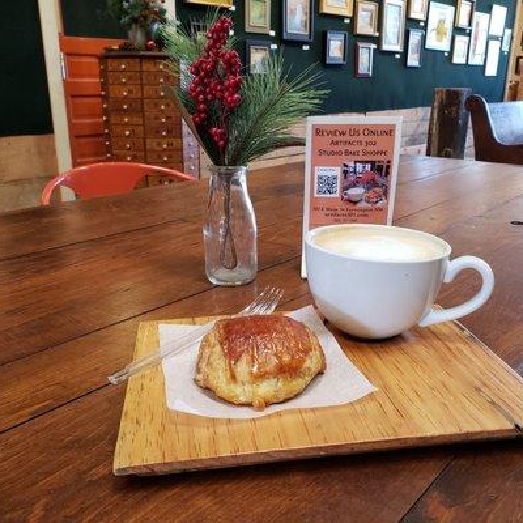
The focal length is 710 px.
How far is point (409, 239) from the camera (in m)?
0.621
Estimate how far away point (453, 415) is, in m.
0.491
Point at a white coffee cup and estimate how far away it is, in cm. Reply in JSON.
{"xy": [385, 277], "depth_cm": 54.8}
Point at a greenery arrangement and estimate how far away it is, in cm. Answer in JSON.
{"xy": [238, 97], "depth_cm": 64.6}
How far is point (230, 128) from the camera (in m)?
0.688
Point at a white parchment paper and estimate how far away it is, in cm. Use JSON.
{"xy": [311, 398], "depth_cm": 50.4}
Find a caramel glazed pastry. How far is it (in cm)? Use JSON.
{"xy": [258, 360], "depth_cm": 49.9}
